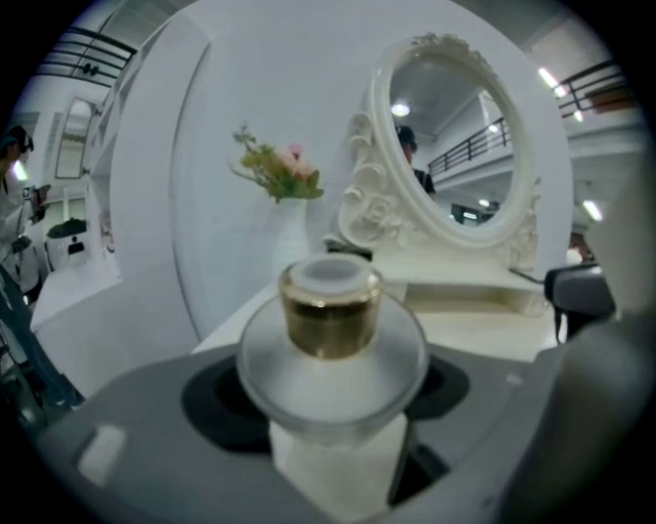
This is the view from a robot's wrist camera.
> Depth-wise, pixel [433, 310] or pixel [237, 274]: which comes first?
pixel [433, 310]
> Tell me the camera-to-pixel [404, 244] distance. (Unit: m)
0.33 meters
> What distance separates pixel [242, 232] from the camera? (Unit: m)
0.43 meters
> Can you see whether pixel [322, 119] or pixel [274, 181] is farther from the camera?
pixel [322, 119]
